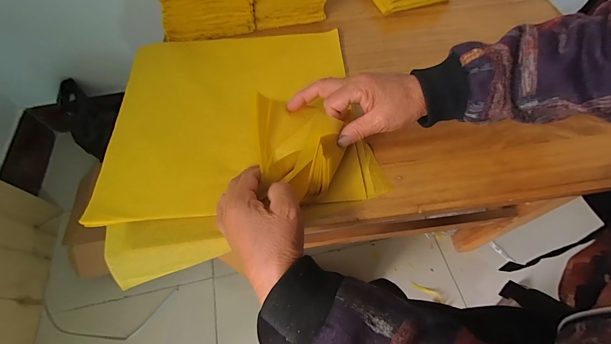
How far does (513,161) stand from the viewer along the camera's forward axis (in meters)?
0.335

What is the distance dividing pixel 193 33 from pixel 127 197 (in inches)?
11.25

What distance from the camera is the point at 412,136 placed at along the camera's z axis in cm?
36.0

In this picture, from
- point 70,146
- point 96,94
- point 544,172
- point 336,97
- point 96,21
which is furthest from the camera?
point 70,146

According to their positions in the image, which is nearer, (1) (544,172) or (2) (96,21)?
(1) (544,172)

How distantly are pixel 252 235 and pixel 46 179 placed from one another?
3.328 feet

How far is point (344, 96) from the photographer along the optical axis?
0.958 feet

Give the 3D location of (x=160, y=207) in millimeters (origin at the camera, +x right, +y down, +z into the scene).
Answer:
(-162, 39, 313)

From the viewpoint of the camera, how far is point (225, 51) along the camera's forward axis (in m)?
0.436

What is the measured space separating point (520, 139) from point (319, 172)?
0.264 meters

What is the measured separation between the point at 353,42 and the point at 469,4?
0.232m

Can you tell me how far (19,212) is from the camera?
2.297 ft

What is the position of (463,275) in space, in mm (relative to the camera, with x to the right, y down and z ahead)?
(398, 260, 706)

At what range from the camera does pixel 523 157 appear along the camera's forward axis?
337 mm

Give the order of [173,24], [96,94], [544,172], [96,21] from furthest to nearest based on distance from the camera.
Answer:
[96,94] > [96,21] > [173,24] > [544,172]

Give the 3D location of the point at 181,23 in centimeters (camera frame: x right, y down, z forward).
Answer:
(-19.3, -23.0, 43.5)

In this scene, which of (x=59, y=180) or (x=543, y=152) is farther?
(x=59, y=180)

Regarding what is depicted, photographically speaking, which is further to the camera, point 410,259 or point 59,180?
point 59,180

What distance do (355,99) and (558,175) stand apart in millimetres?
256

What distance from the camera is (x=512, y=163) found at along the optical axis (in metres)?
0.334

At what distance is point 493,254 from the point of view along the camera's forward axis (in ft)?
2.371

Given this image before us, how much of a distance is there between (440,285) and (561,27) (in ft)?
2.002

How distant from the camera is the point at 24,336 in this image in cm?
64.8
